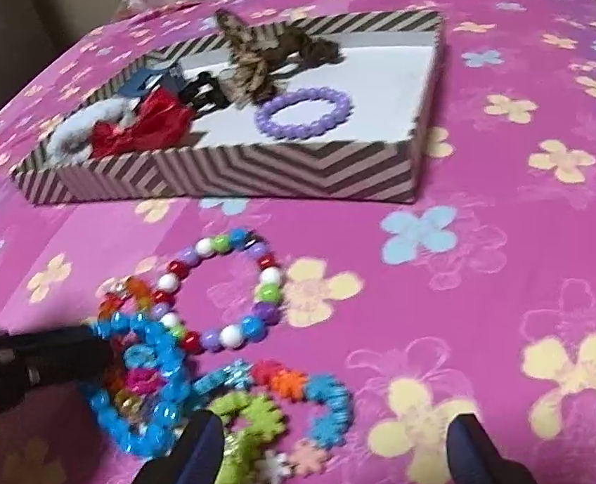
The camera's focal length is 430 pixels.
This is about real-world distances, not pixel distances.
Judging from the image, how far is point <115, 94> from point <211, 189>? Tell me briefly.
0.261 meters
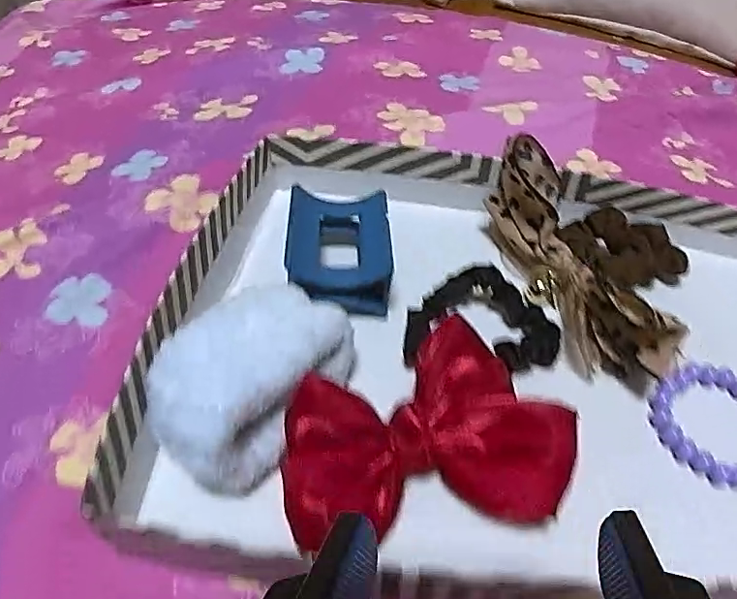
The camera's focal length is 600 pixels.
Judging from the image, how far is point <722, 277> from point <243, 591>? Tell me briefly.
0.301 meters
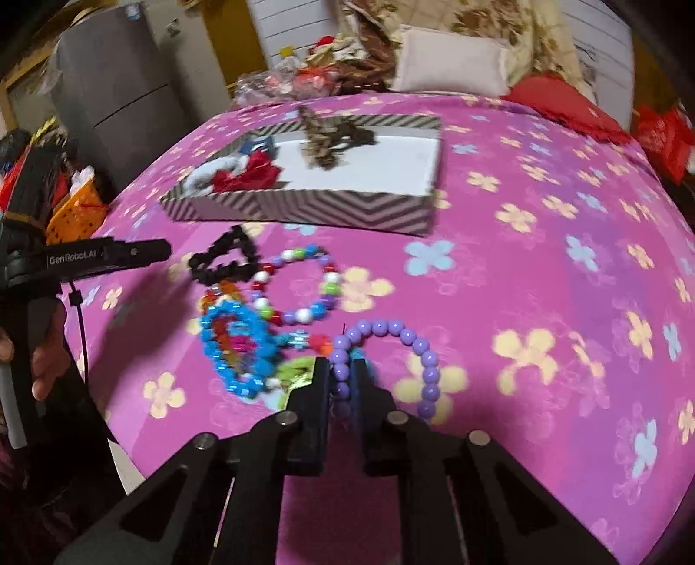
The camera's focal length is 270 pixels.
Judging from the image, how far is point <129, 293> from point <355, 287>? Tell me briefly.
0.258 meters
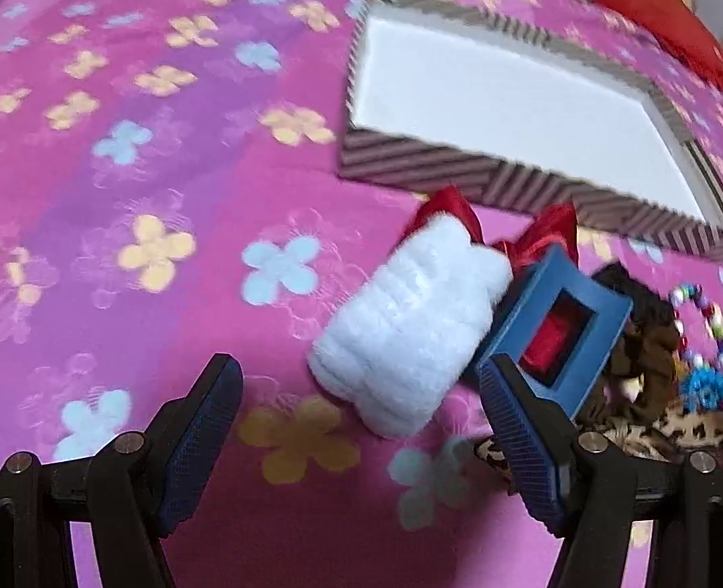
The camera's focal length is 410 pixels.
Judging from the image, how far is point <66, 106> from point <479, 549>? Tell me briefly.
0.359 meters
